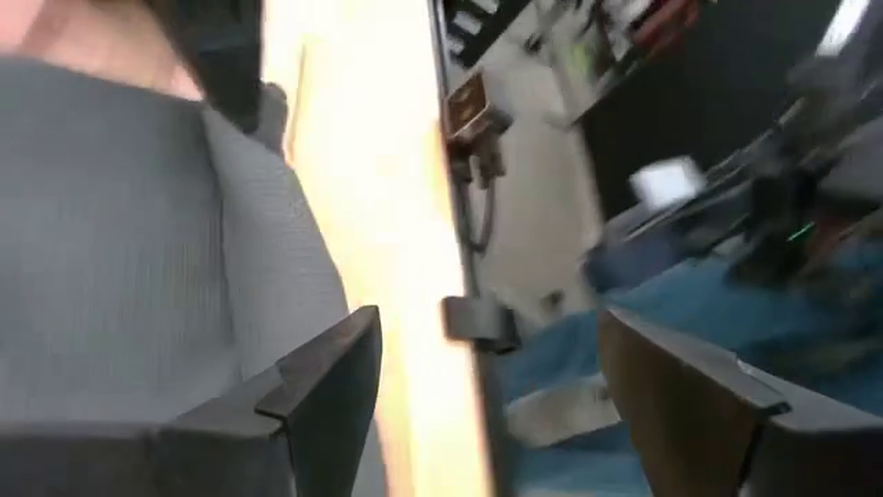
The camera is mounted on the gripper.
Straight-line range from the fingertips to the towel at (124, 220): 18.0 cm.
